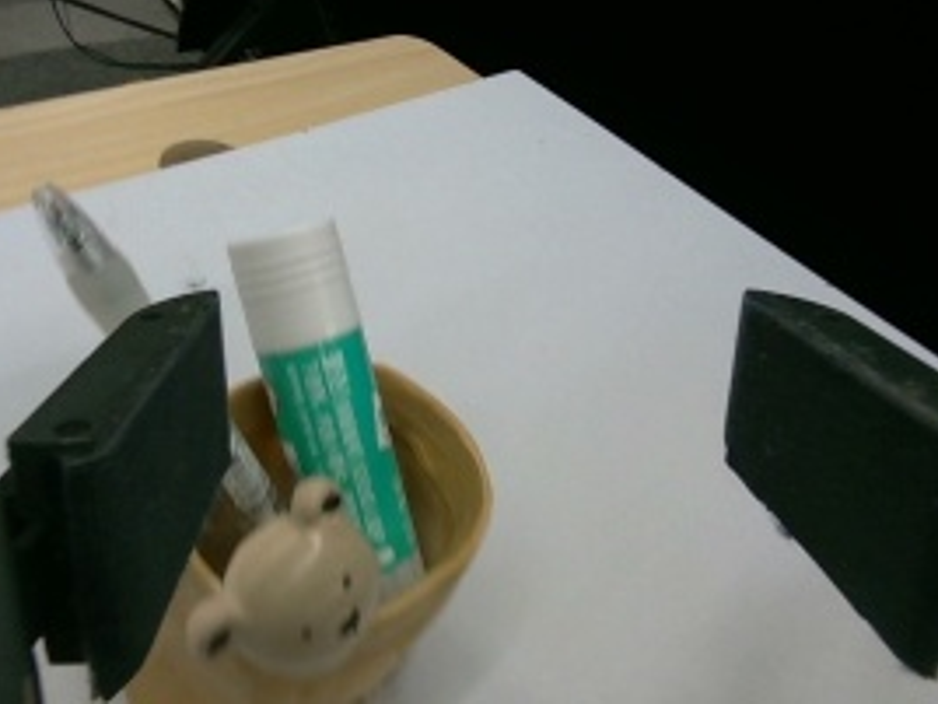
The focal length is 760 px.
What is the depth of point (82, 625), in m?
0.067
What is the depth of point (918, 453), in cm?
7.1
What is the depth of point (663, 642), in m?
0.252
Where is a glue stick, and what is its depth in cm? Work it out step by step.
Location: (288, 271)
Endpoints: (279, 427), (378, 401)
Apparent size = √((378 − 279)² + (427 − 401)²) = 102 px
Physical size ≈ 2.3 cm
Depth = focal length × physical size / apparent size = 760 × 2.3 / 102 = 17.1 cm
